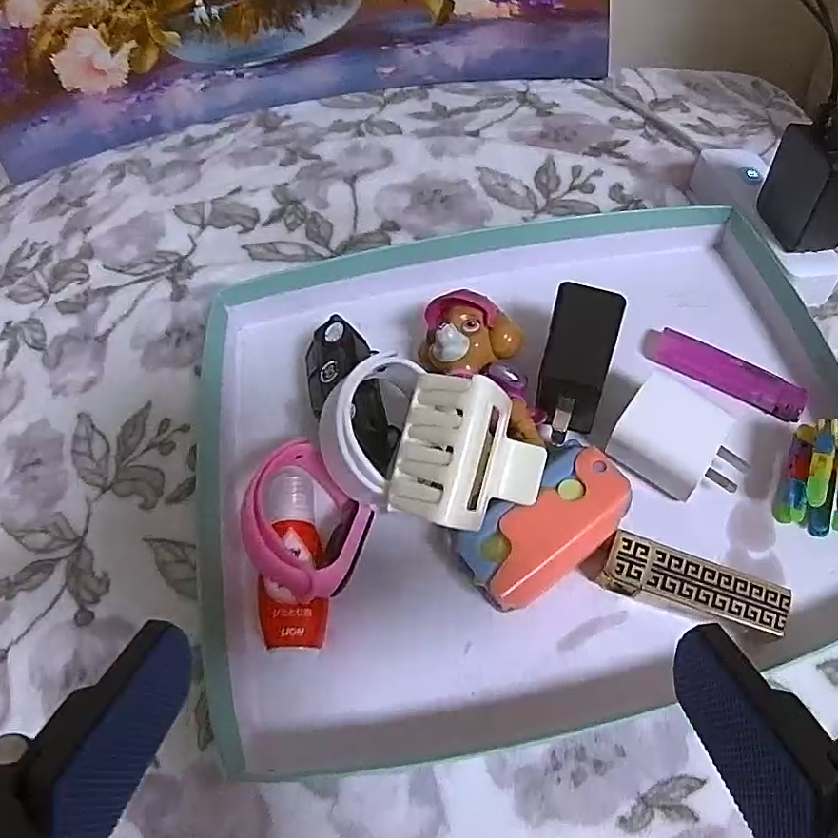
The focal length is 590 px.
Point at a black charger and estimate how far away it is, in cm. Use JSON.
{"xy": [581, 346], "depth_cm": 22.7}
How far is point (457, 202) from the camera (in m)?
0.336
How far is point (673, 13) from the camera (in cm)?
38.6
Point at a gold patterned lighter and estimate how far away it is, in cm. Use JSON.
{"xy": [703, 579], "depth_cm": 20.2}
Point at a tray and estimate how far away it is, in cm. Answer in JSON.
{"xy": [218, 546], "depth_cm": 23.1}
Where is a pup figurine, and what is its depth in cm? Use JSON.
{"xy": [465, 337], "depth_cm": 24.2}
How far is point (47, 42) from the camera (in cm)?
33.7
